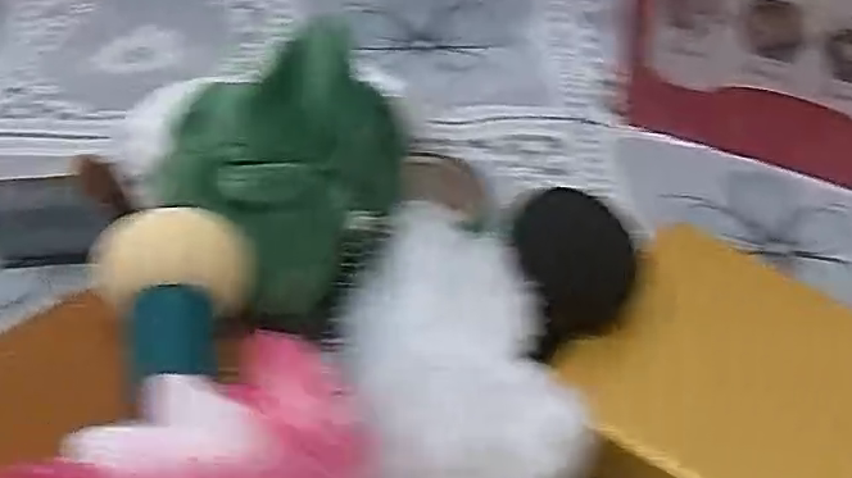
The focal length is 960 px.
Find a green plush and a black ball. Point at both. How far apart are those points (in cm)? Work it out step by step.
Green plush: pixel (298, 155), depth ≈ 25.4 cm
Black ball: pixel (576, 247), depth ≈ 22.6 cm
Gap in the image plane ≈ 7.3 cm
Depth gap = 25.4 - 22.6 = 2.8 cm
Total distance = √(gap in the image plane² + depth gap²) = √(7.3² + 2.8²) = 7.8 cm
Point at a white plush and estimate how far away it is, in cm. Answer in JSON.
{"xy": [484, 438], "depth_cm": 19.7}
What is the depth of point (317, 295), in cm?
26.4
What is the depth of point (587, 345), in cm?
23.2
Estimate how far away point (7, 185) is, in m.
0.318
